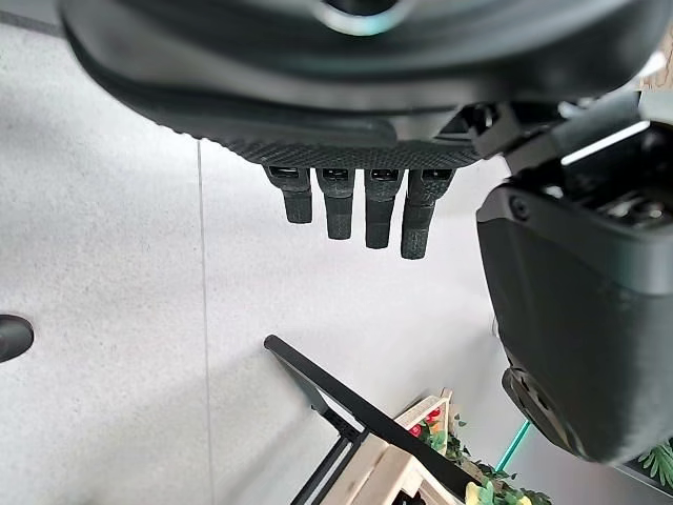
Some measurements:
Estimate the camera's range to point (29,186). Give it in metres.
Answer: 0.390 m.
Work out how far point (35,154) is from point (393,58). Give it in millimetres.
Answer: 533 mm.
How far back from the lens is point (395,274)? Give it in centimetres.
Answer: 98.6 cm.
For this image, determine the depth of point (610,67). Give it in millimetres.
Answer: 46 mm.
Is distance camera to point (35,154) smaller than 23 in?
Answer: Yep.
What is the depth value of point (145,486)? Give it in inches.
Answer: 21.9 in.
